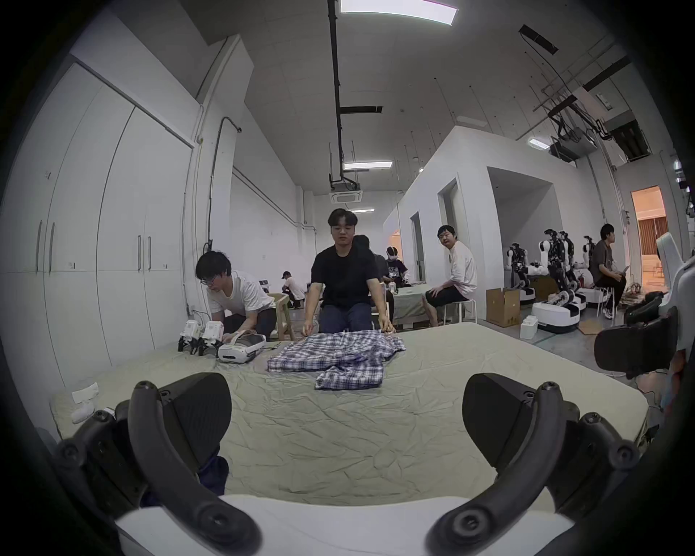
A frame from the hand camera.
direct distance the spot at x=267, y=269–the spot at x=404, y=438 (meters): 5.740
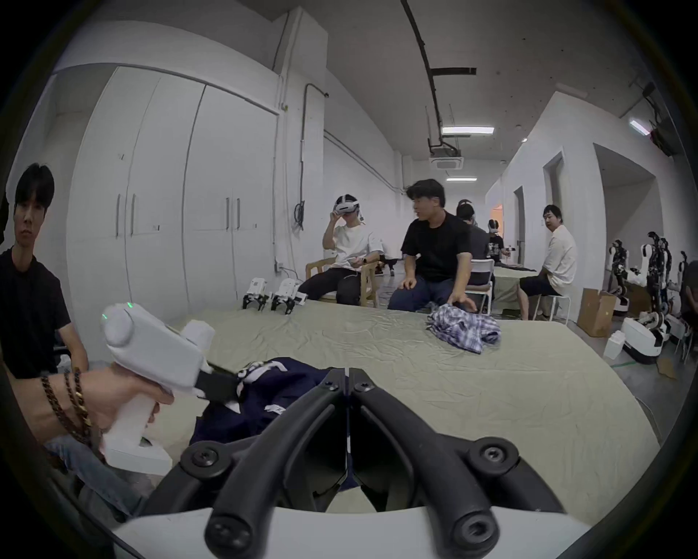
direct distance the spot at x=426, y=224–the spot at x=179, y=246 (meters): 1.728
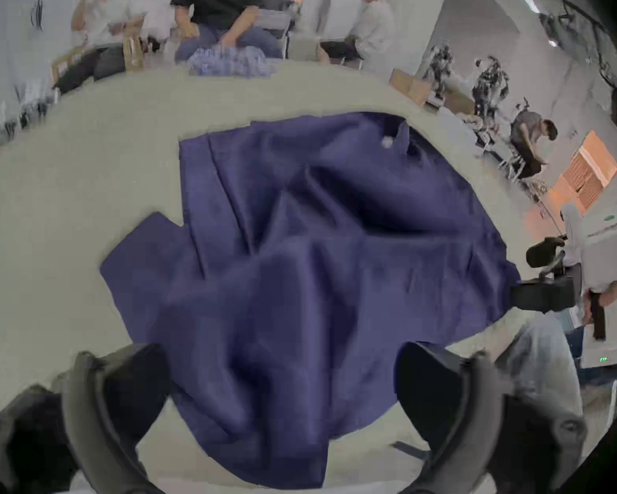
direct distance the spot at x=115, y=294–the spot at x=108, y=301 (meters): 0.010
